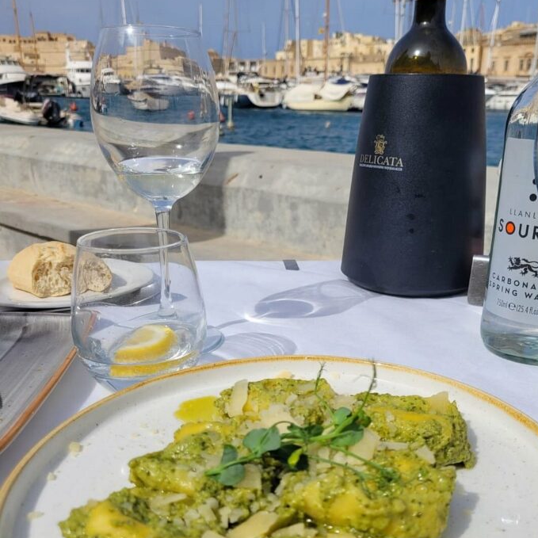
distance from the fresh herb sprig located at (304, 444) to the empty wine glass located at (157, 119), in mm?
281 mm
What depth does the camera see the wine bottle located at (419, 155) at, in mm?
629 mm
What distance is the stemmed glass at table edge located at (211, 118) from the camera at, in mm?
574 mm
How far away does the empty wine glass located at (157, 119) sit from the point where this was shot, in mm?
570 mm
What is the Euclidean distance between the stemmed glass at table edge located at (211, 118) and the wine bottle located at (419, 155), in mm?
157 mm
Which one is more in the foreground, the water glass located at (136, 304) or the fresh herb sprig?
The fresh herb sprig
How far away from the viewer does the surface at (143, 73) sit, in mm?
560 mm
